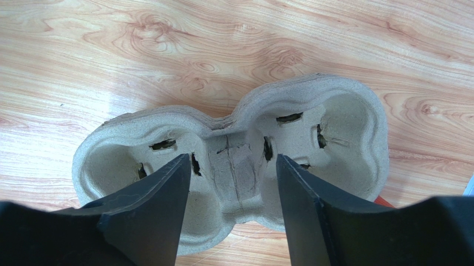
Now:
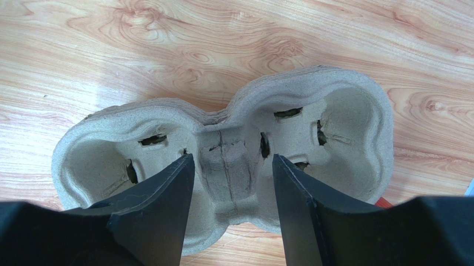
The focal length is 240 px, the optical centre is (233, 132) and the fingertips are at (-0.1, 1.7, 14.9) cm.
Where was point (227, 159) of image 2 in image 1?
[233, 161]
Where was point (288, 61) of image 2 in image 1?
[289, 69]
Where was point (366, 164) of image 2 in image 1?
[363, 165]
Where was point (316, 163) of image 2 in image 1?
[317, 165]
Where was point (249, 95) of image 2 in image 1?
[253, 102]
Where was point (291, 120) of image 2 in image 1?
[292, 125]
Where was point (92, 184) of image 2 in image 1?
[108, 186]
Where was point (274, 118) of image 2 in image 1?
[277, 123]
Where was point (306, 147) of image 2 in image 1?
[307, 150]
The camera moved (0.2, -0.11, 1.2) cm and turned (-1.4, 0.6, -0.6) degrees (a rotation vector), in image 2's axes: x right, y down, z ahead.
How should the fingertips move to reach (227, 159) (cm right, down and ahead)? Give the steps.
In image 1: (233, 161)
Lens distortion: small
With the camera's turn undone = (233, 161) rotated by (1.4, -0.6, 0.6) degrees = (230, 155)
Parallax in y = 155 - 159 = -4 px, too small to triangulate
Estimated depth ≈ 13.9 cm
Right of the camera = (x - centre x) × depth / focal length = (227 - 233) × 13.9 / 240 = -0.3 cm
Down from the camera = (y - centre y) × depth / focal length = (159 - 132) × 13.9 / 240 = 1.6 cm
Offset = (right, down, depth) - fingertips = (-0.3, 1.6, 13.9) - (-0.1, 1.7, 14.9) = (-0.2, -0.1, -1.0) cm
Is that point where the fingertips would close? yes
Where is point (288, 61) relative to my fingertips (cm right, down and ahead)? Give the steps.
In image 1: (289, 69)
Lens distortion: small
With the camera's turn undone = (289, 69) rotated by (1.4, -0.6, 0.6) degrees = (287, 63)
Parallax in y = 63 - 61 = 2 px, too small to triangulate
Estimated depth ≈ 20.9 cm
Right of the camera = (x - centre x) × depth / focal length = (288 - 233) × 20.9 / 240 = 4.8 cm
Down from the camera = (y - centre y) × depth / focal length = (61 - 132) × 20.9 / 240 = -6.2 cm
Offset = (right, down, depth) - fingertips = (4.8, -6.2, 20.9) - (-0.1, 1.7, 14.9) = (4.9, -7.9, 6.0) cm
Is that point where the fingertips would close? no
